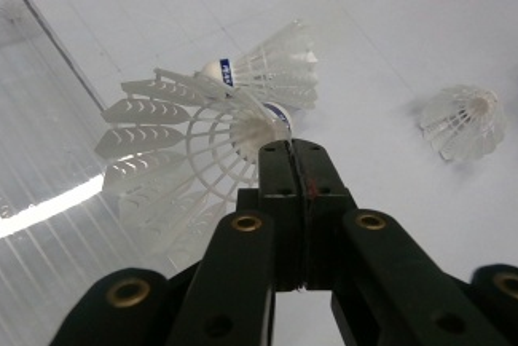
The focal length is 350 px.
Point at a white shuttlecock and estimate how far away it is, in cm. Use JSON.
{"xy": [464, 123], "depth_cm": 31.5}
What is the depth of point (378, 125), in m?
0.291
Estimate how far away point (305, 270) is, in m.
0.090
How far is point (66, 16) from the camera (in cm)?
24.2
